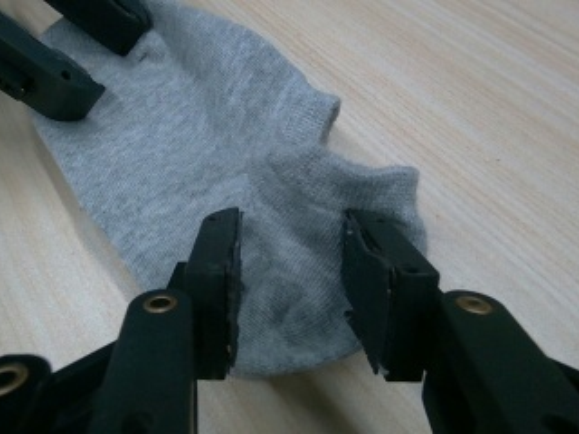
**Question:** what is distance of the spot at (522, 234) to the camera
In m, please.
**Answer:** 0.125 metres

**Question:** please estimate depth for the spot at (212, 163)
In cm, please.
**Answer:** 11.9 centimetres

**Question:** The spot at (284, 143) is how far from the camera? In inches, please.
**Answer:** 4.1 inches

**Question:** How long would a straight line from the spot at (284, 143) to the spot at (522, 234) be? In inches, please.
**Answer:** 3.1 inches

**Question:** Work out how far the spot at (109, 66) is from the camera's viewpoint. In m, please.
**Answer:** 0.149 metres

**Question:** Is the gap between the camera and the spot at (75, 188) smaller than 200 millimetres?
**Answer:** yes

